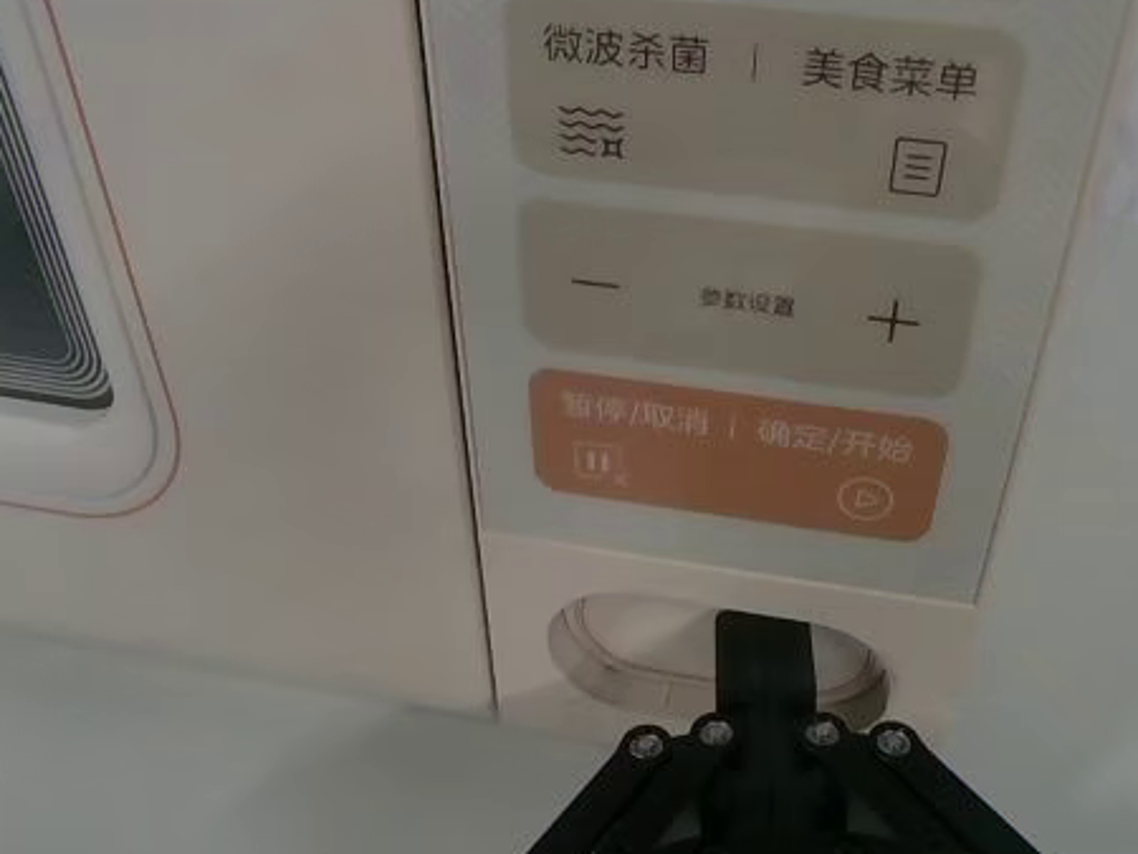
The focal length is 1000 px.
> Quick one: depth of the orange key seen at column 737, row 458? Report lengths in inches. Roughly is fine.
6in
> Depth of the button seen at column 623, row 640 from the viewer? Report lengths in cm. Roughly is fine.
17cm
